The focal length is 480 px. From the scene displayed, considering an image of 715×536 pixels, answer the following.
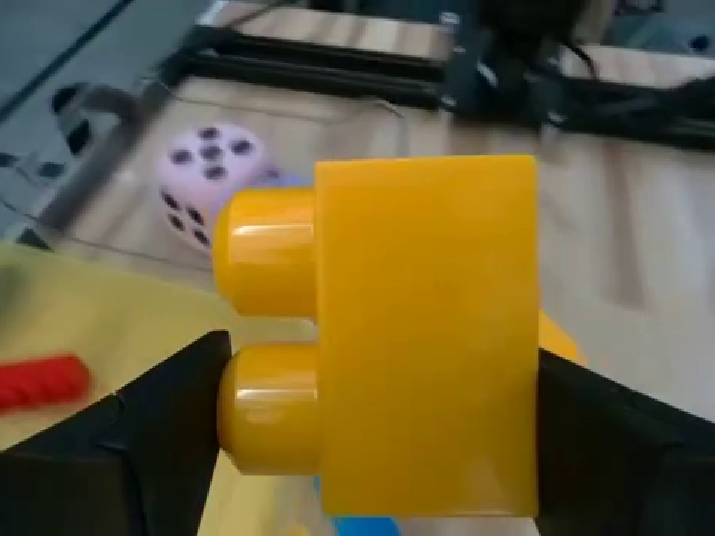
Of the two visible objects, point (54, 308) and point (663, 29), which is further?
point (663, 29)

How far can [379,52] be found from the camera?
0.575 m

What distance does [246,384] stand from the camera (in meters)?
0.088

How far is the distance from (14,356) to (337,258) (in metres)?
0.358

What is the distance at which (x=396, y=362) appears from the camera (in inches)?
3.35

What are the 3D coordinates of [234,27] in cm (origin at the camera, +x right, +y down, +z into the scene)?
(-15.9, -31.0, 61.0)

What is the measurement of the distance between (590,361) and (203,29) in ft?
1.847

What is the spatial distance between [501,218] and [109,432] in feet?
0.225

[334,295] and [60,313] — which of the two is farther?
[60,313]

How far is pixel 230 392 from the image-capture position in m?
0.089

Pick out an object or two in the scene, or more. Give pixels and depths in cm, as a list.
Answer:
- yellow block (411,335): 8.5 cm

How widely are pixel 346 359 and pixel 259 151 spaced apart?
305mm

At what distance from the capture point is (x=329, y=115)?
1.725ft

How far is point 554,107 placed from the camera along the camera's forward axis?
50.8 centimetres

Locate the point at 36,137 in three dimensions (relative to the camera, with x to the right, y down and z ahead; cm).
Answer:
(-119.1, -48.4, 168.9)

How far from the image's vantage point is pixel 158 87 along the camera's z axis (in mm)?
511

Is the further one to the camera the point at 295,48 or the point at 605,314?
the point at 295,48

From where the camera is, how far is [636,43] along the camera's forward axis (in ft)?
6.644
